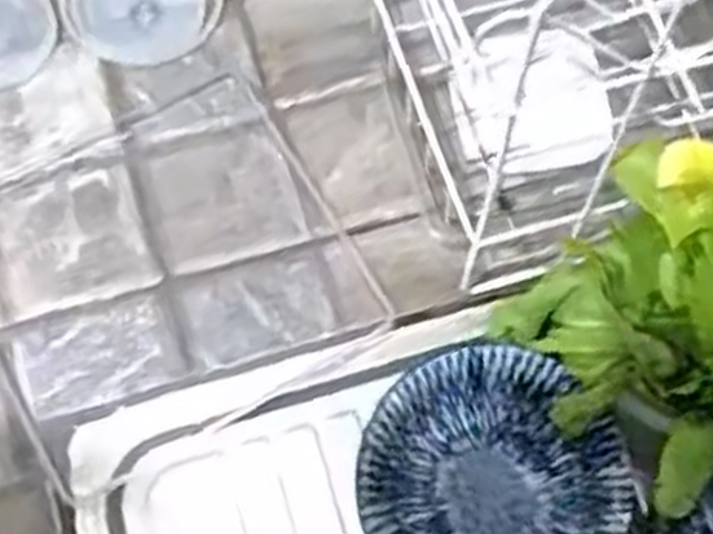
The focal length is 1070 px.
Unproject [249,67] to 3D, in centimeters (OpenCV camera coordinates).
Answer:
(-7.3, -13.7, 74.7)

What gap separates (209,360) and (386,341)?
0.112 metres

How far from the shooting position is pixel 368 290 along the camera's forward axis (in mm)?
690

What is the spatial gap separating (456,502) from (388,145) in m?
0.244

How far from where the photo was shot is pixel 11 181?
71.6 centimetres

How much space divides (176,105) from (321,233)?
13.4cm

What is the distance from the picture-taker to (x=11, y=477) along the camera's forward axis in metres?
0.644

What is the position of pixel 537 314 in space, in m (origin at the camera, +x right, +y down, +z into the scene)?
(0.098, 0.025, 0.574)

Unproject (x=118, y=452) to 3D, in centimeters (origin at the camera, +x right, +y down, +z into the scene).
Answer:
(-14.3, 11.2, 65.0)

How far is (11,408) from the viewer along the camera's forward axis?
2.146 ft

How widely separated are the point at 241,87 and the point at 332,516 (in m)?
0.298

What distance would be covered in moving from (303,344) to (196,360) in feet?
0.219

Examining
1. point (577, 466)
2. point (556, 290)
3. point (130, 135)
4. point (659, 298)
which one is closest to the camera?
point (659, 298)

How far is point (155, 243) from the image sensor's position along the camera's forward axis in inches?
27.54

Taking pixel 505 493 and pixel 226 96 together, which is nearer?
pixel 505 493

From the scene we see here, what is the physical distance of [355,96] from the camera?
2.421 feet

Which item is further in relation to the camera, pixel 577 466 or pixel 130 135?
pixel 130 135

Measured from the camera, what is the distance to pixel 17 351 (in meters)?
0.670

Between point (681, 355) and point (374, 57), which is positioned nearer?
point (681, 355)

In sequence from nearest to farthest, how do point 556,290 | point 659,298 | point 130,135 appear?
point 659,298 < point 556,290 < point 130,135

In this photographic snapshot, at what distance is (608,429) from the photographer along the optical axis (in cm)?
58.6

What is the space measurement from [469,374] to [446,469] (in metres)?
0.063

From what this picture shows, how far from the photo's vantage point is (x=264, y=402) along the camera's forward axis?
26.16 inches
